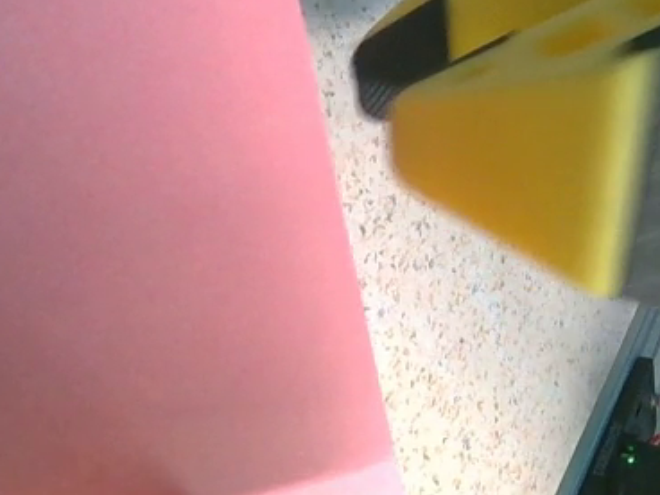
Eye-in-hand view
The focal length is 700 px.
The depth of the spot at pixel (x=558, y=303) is 0.350 m.
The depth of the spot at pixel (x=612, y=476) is 0.416 m.
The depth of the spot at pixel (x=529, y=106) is 0.092 m.
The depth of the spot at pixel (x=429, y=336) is 0.244 m.
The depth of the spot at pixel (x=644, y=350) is 0.510 m.
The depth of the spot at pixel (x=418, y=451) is 0.242 m.
